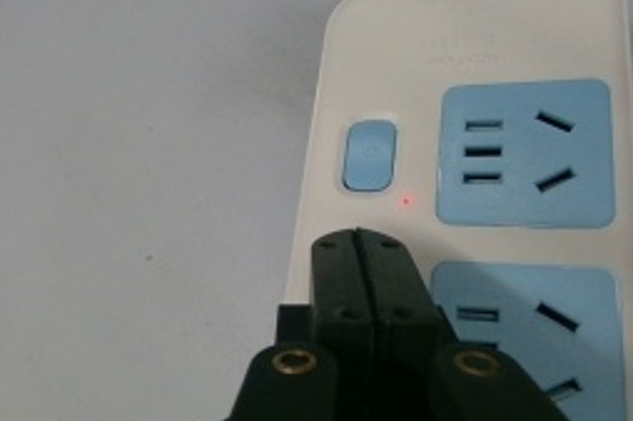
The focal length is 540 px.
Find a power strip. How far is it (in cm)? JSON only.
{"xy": [472, 150], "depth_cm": 11.7}
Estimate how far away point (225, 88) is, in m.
0.181
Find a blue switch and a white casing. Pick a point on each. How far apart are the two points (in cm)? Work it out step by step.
Blue switch: pixel (370, 138), depth ≈ 12.6 cm
White casing: pixel (514, 28), depth ≈ 12.5 cm
Offset across the image ≈ 4.2 cm
Depth offset = 12.6 − 12.5 = 0.1 cm
Distance = √(offset across the image² + depth offset²) = √(4.2² + 0.1²) = 4.2 cm
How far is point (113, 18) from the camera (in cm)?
21.1
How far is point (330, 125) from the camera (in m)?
0.130
